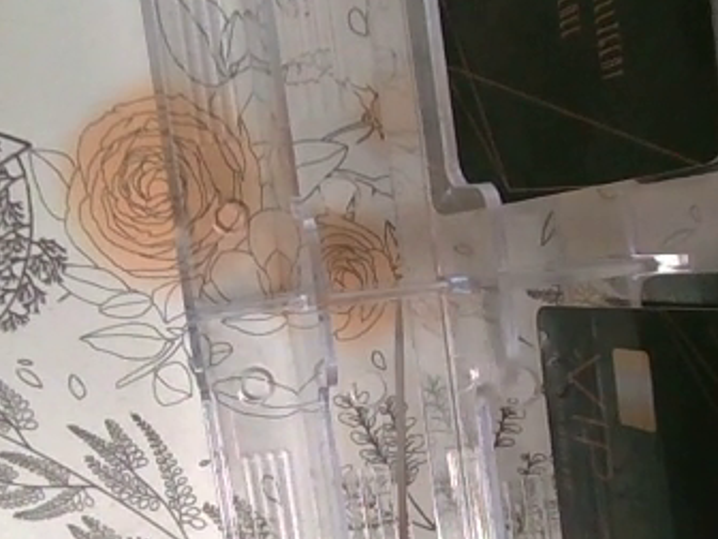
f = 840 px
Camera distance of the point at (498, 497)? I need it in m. about 0.182 meters
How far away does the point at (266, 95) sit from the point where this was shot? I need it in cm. about 18.2 centimeters
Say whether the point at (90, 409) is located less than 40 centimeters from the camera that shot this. yes
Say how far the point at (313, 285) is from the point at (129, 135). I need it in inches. about 2.0 inches
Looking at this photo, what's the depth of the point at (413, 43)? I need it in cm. about 18.2 centimeters
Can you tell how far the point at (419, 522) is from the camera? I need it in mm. about 182 millimeters
